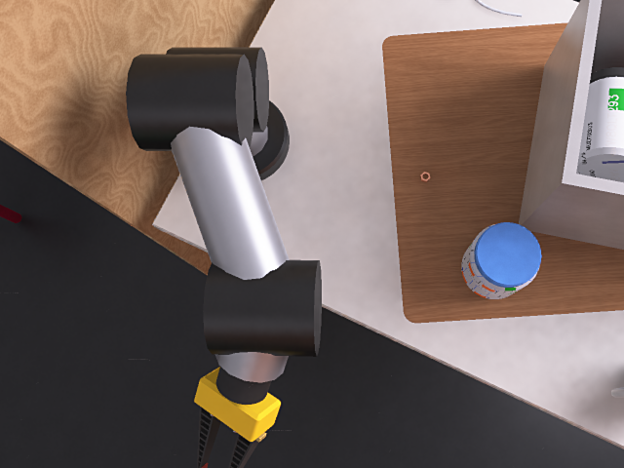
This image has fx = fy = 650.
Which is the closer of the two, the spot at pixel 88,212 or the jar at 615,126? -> the jar at 615,126
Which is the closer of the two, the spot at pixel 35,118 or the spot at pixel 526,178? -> the spot at pixel 35,118
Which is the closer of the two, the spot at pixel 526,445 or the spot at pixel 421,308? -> the spot at pixel 421,308
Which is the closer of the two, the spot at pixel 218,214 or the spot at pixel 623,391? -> the spot at pixel 218,214
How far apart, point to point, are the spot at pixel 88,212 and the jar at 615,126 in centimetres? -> 139.1 cm
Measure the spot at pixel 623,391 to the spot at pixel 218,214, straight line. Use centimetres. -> 54.2 cm
